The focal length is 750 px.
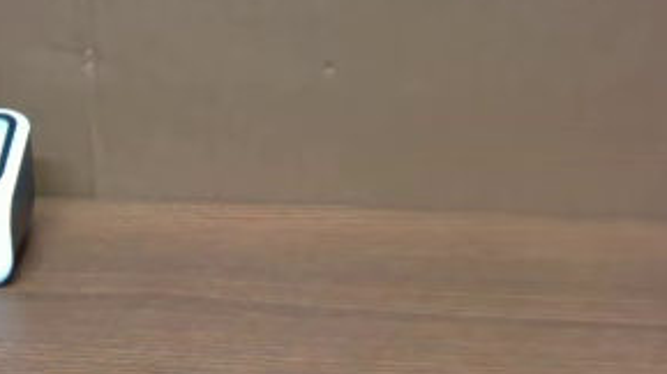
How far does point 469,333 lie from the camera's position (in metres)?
0.475

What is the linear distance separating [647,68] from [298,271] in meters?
0.317

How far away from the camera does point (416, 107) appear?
2.023ft

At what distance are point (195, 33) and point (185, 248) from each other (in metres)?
0.169

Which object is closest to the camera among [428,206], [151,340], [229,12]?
[151,340]

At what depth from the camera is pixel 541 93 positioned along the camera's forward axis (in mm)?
617

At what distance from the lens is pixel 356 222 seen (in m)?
0.617

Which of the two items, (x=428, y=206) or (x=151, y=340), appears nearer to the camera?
(x=151, y=340)

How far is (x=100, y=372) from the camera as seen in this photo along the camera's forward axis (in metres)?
0.408

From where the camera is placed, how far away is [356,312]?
19.24 inches

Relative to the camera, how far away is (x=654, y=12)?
23.50 inches

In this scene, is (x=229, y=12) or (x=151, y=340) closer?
(x=151, y=340)

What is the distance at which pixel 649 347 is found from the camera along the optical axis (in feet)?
1.551

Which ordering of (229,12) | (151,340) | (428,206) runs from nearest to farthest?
(151,340) → (229,12) → (428,206)

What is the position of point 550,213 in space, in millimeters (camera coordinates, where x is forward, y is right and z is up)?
(655, 181, -24)

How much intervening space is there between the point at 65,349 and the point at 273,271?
16.0 centimetres

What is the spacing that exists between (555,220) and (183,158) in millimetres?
315

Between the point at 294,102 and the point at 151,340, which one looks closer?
the point at 151,340

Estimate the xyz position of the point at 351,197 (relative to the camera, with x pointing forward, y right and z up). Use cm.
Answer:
(64.2, 1.4, -1.0)

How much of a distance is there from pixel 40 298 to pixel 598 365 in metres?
0.351

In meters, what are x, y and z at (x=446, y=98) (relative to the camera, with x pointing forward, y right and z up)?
(0.614, 0.088, 0.070)

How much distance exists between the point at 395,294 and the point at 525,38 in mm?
231

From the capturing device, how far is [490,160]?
25.04 inches
